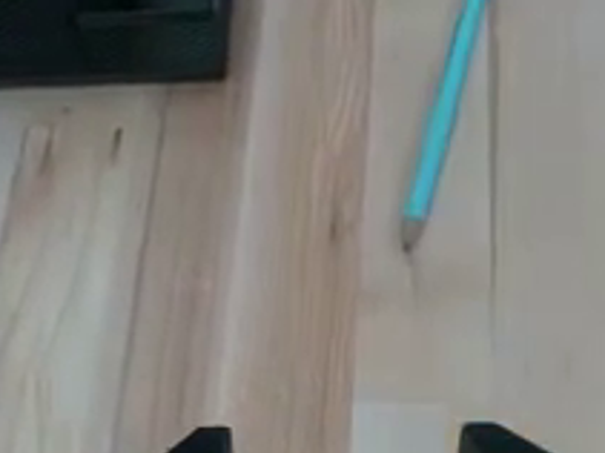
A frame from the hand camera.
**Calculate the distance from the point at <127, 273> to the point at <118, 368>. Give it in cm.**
~3.6 cm

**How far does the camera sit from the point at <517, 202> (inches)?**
~12.9 in

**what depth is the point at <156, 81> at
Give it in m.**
~0.366 m

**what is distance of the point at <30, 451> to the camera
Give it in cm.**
~29.6 cm

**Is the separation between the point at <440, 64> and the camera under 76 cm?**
Yes

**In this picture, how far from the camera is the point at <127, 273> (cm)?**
~32.6 cm

